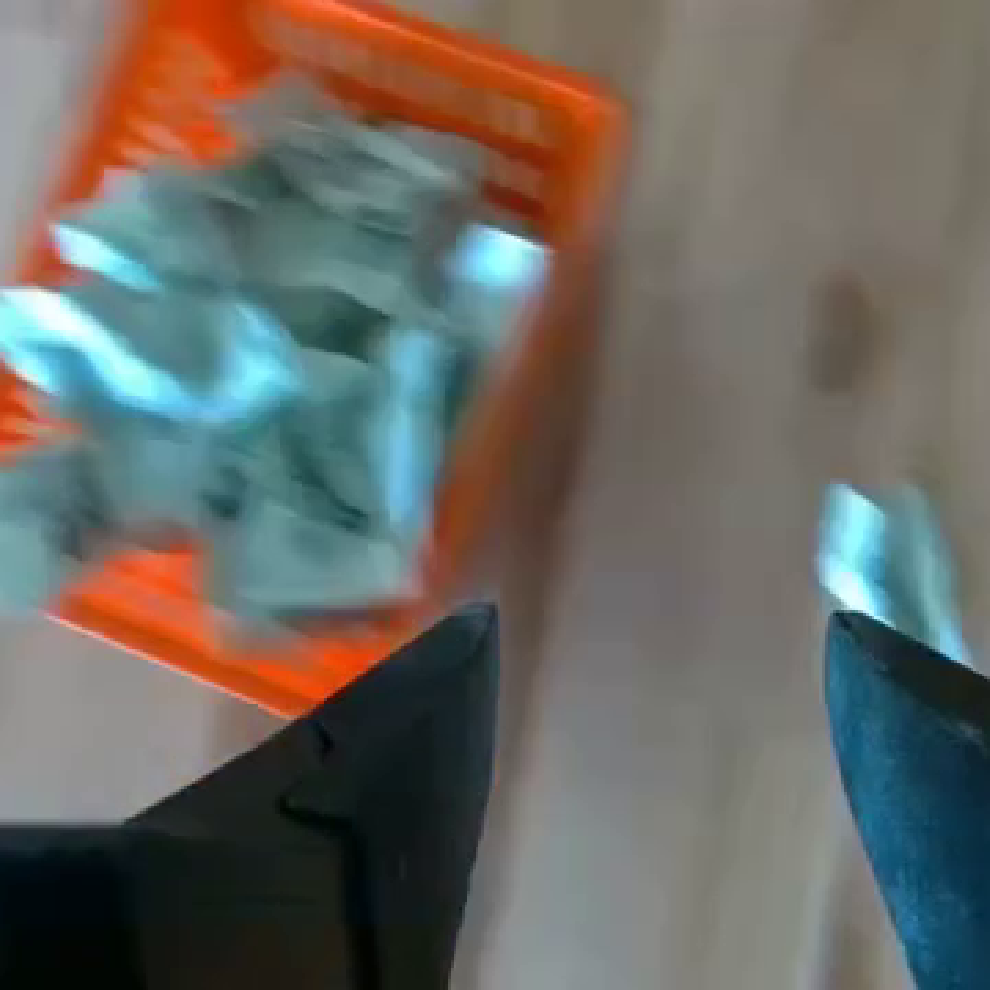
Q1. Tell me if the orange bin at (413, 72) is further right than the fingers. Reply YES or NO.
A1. NO.

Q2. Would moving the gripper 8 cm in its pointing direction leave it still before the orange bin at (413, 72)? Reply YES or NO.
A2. YES.

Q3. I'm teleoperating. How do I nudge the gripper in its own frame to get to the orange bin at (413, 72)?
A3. Left by 5.4 cm / up by 7.9 cm / forward by 13.6 cm.

